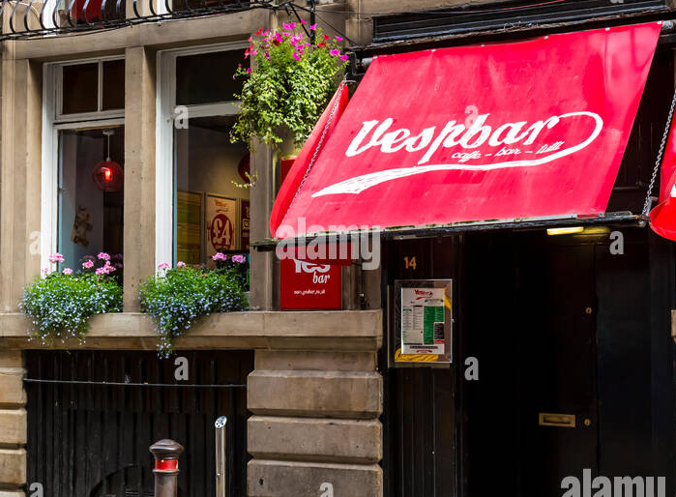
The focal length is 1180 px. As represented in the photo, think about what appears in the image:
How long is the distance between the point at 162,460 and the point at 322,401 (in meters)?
2.26

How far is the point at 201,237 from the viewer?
38.2ft

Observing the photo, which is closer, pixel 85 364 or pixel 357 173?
pixel 357 173

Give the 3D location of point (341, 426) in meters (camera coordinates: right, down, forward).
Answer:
(0.03, 1.56, 10.24)

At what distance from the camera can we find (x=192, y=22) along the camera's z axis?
11.3 metres

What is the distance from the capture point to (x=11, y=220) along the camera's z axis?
12.0m

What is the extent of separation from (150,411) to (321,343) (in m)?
2.10

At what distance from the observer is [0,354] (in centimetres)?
1199

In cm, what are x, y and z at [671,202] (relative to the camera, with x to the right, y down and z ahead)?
(222, -30, 790)

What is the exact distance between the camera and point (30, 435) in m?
11.9

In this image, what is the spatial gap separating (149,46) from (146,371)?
3171 millimetres

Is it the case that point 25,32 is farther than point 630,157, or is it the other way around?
point 25,32

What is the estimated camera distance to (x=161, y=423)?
1135 centimetres

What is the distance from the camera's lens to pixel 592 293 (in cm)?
1053

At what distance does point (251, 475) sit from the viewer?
1061 centimetres

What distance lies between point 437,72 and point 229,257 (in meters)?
2.94

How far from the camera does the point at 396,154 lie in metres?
9.02

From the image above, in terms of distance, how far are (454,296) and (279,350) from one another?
1.68 m

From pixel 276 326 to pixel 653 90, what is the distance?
3.78m

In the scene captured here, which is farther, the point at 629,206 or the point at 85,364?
the point at 85,364

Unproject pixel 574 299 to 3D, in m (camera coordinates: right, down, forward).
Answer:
(2.13, 0.46, 10.62)
